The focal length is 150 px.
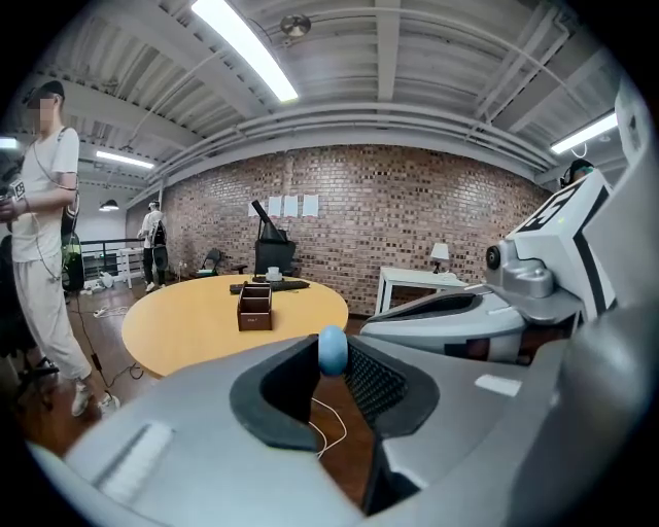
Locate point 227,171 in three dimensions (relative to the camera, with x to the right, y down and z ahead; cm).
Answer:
(-183.4, -163.1, 227.9)

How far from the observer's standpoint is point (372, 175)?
182.0 centimetres

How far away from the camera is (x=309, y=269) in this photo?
2.136 m

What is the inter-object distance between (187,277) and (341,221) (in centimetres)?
346.7

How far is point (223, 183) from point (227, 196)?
0.275 meters

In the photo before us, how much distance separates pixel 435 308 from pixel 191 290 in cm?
101.3

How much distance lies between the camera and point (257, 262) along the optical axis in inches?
71.31

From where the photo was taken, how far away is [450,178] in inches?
62.91

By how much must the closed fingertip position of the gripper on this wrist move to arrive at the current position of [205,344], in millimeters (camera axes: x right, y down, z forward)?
(-342, 172, 216)

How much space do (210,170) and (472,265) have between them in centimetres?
469.7

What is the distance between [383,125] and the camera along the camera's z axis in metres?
1.492

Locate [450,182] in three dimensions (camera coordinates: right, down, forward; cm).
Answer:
(160.2, -103.9, 160.5)

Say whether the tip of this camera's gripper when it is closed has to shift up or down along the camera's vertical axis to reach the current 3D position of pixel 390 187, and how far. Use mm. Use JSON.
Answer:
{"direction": "up", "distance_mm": 991}

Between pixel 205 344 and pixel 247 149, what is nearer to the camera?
pixel 205 344

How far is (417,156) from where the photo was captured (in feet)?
5.447

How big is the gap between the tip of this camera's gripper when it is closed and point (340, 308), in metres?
0.581

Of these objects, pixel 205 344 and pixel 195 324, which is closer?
pixel 205 344

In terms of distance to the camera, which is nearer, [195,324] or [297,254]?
[195,324]

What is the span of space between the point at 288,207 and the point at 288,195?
182 mm

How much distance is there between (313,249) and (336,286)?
0.591m

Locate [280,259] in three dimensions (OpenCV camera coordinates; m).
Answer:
(-0.589, -0.019, 1.853)

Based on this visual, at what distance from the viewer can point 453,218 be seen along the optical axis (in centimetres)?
165.3

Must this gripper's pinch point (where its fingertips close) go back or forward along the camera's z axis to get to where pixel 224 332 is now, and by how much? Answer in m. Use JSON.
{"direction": "forward", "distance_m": 0.286}

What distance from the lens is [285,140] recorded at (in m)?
1.988

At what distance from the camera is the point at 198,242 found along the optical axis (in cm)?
260.3

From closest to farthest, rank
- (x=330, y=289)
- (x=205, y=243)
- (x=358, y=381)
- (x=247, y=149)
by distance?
(x=358, y=381)
(x=330, y=289)
(x=247, y=149)
(x=205, y=243)

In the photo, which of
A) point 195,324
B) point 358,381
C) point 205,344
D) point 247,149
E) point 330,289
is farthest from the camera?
point 247,149
